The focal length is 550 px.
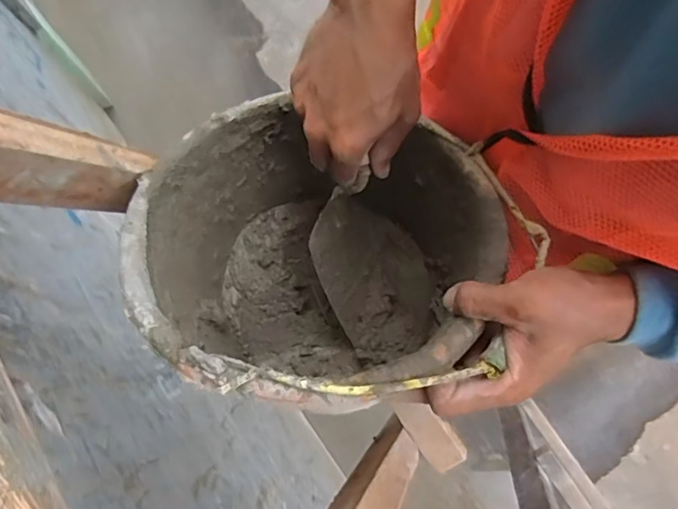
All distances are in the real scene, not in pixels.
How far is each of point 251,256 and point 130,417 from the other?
0.321 m

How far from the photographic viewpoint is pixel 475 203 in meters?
0.410

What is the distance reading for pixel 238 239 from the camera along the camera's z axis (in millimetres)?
546

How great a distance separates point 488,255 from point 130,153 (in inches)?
11.72

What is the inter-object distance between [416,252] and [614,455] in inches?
88.93

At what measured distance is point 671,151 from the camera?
0.821 feet

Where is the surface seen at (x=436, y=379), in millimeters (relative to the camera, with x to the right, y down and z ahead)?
(59, 76, 334)

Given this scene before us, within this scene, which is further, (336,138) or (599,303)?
(336,138)

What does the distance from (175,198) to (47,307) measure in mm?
337

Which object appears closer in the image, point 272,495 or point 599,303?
point 599,303

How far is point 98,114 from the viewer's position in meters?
2.306

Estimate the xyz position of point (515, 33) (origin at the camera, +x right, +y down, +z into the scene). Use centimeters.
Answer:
(10.0, -12.6, 31.3)

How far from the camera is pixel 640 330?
34.3 cm

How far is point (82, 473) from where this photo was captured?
1.702ft

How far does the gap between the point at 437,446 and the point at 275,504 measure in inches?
22.64

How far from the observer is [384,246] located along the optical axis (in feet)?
1.722

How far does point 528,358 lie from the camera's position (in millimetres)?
332

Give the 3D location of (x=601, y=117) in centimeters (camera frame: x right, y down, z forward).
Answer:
(13.6, -7.1, 28.7)

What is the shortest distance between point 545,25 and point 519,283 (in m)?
0.142

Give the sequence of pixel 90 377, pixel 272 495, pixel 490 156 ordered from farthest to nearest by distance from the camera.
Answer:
pixel 272 495
pixel 90 377
pixel 490 156

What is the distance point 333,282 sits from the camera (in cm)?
48.9

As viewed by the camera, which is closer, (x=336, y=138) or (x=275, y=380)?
(x=275, y=380)

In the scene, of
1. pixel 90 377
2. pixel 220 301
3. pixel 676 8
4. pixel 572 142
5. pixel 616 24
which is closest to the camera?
pixel 676 8
